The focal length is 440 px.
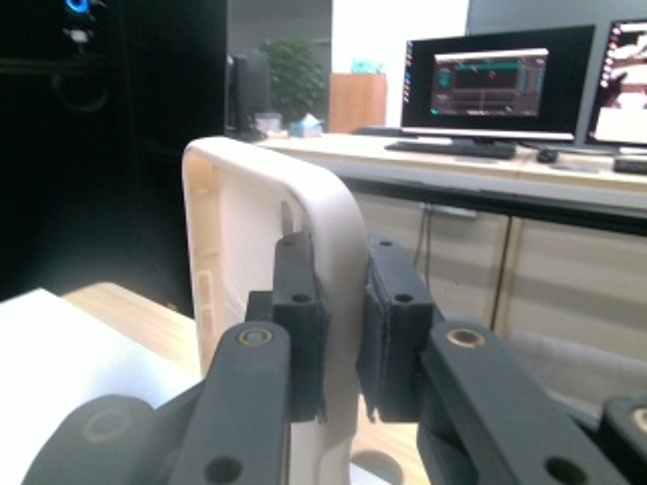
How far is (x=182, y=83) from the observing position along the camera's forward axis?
136.0cm

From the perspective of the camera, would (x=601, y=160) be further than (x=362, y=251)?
Yes

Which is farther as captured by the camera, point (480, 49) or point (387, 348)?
point (480, 49)

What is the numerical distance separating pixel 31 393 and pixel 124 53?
1.280 m

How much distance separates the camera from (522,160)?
1394 millimetres

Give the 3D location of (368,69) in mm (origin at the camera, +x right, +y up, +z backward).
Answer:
(439, 1694, -4329)

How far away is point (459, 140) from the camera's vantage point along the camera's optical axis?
5.517 ft

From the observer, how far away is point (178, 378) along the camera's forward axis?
1.485 ft

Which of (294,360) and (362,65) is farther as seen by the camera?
(362,65)

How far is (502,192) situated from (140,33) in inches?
47.62

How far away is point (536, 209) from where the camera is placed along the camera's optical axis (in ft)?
3.021

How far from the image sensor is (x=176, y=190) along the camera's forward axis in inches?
58.53

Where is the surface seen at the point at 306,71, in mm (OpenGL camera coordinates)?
(-185, 1784, -4571)

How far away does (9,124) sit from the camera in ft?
4.120

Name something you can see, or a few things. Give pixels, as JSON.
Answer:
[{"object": "lid", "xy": [251, 221]}]

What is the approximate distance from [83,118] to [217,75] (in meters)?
0.527

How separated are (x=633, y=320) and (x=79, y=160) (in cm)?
176.3

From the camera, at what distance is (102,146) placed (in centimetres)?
151.0
